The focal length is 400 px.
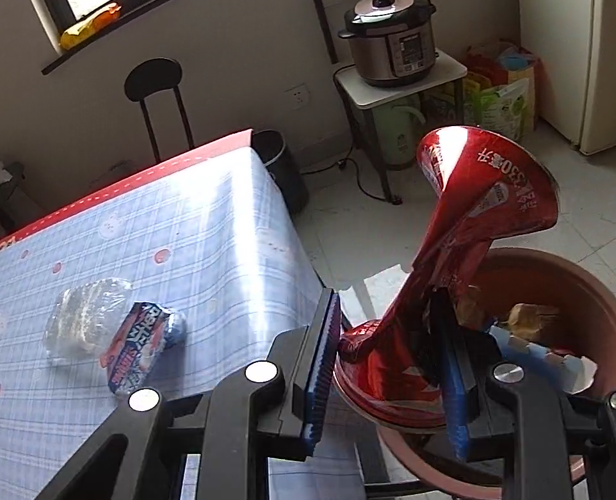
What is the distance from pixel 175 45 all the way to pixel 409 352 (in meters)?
1.451

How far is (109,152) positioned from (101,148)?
3.9 centimetres

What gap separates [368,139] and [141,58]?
0.909 m

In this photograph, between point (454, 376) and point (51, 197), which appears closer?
point (454, 376)

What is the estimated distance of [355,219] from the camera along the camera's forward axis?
1444 mm

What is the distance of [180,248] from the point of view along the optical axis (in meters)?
0.519

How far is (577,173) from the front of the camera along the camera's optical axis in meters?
1.212

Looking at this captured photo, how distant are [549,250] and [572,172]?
39.7 cm

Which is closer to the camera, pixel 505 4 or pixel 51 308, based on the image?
pixel 51 308

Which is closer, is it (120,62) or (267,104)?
(120,62)

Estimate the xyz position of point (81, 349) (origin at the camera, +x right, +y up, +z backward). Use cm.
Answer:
(-31.2, -14.2, -46.3)

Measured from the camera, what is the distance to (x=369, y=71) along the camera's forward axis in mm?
1138

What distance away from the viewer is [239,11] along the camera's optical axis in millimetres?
1200

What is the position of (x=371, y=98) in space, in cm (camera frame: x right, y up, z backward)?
(18.7, 46.6, -114.7)

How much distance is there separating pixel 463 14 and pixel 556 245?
1.013m

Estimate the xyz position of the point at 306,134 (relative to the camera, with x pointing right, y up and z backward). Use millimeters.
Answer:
(-14, 490, -1635)

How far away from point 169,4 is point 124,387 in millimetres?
1257

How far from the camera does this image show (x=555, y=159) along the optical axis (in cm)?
129.0

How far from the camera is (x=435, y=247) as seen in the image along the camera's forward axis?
0.098 metres

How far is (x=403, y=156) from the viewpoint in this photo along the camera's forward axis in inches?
58.42

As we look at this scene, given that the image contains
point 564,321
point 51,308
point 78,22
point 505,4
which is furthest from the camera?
point 505,4

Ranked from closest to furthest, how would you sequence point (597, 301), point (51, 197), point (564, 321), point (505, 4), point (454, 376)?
point (454, 376)
point (597, 301)
point (564, 321)
point (505, 4)
point (51, 197)

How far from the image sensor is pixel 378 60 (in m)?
1.080
